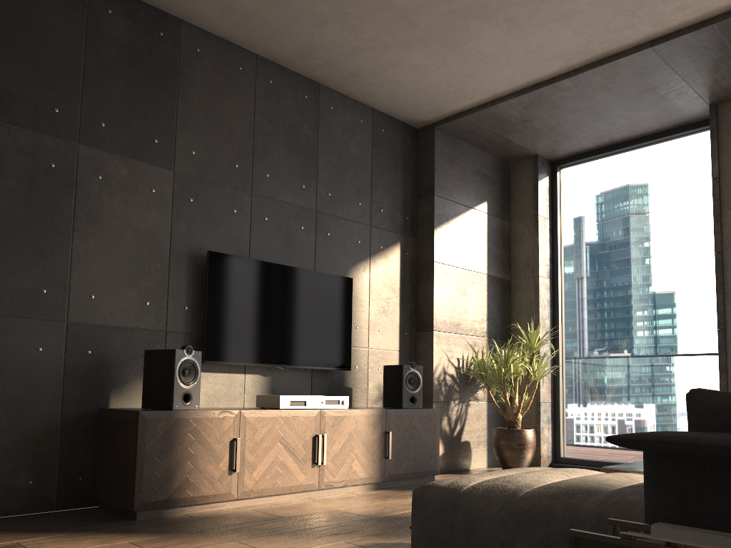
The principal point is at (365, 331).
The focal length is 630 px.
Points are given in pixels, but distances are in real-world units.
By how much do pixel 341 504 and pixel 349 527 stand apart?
663 millimetres

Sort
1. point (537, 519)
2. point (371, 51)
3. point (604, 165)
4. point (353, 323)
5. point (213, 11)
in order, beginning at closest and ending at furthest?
point (537, 519), point (213, 11), point (371, 51), point (353, 323), point (604, 165)

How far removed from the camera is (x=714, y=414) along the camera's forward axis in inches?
61.2

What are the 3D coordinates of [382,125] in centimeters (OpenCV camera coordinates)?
(15, -176, 537)

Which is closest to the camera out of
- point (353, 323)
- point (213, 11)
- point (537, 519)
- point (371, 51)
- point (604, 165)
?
point (537, 519)

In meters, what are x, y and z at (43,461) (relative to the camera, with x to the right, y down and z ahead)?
(-1.71, 0.69, 3.35)

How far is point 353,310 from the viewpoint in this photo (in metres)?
5.01

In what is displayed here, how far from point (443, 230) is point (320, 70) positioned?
170cm

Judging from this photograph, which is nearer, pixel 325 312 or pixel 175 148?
pixel 175 148

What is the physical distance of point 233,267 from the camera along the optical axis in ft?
13.6

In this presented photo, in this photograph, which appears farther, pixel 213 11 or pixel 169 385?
pixel 213 11

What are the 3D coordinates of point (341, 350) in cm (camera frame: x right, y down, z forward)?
(-18, 14, 478)

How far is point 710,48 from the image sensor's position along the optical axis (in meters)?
4.24

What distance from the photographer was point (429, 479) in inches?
188

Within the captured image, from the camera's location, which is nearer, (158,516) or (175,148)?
(158,516)

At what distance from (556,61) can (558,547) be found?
3.80m

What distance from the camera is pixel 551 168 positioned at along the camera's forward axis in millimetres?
6302

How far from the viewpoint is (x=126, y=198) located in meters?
3.76

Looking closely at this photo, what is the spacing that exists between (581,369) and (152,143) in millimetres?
4216

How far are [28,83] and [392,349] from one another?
316cm

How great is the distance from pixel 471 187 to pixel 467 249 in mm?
604

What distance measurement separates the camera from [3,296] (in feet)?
10.7

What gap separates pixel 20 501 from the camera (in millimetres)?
3265
